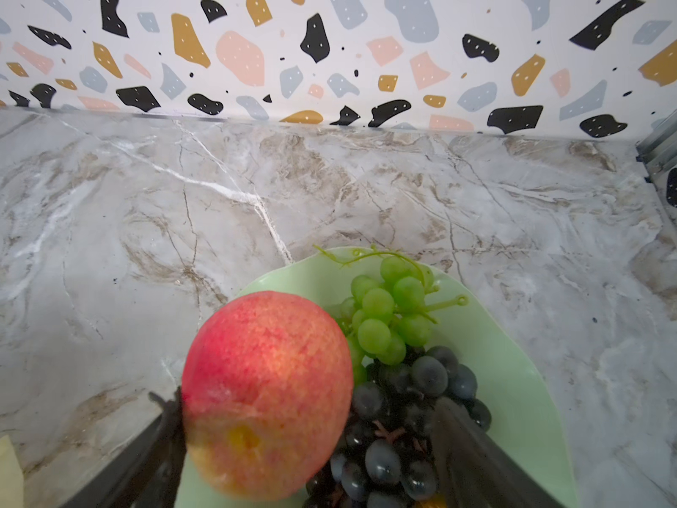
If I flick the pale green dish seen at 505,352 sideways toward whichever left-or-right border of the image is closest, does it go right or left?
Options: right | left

right

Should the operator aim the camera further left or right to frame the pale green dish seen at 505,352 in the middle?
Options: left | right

right

